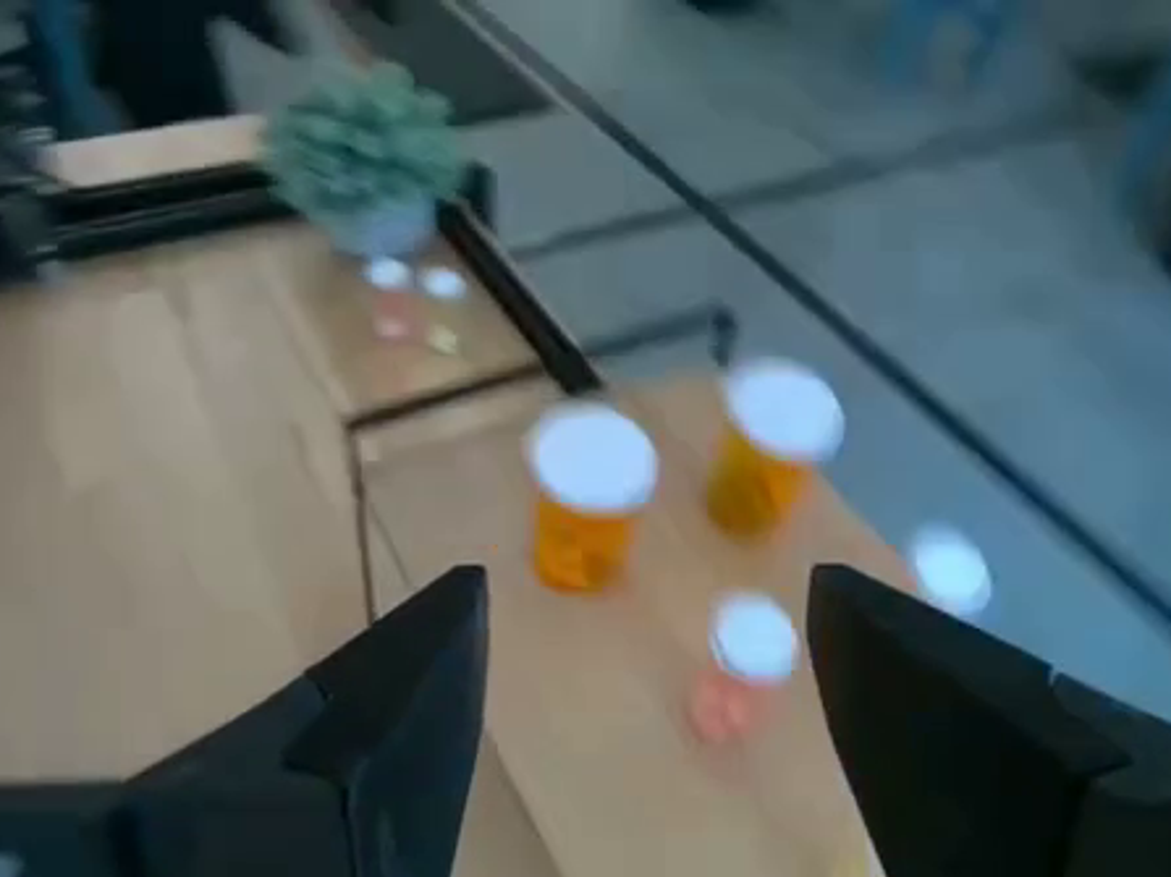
> How broad is the pink bottle at x=753, y=637?
Around 0.023m, I'd say.
> Looking at this photo, what's the depth of the pink bottle at x=753, y=637?
Looks like 0.272m.
